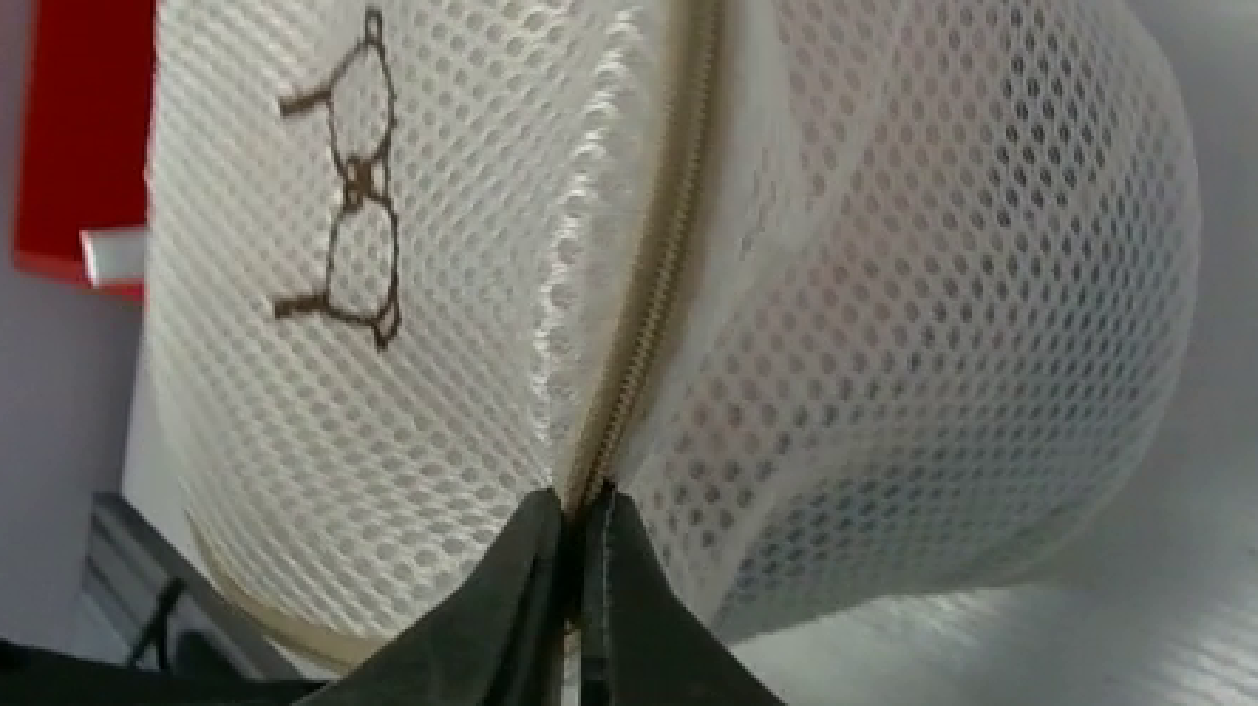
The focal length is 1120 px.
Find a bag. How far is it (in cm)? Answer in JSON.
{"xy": [627, 129], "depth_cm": 13.7}
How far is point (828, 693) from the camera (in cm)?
29.4
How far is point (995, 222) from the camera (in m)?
0.17
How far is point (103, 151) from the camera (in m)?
0.69
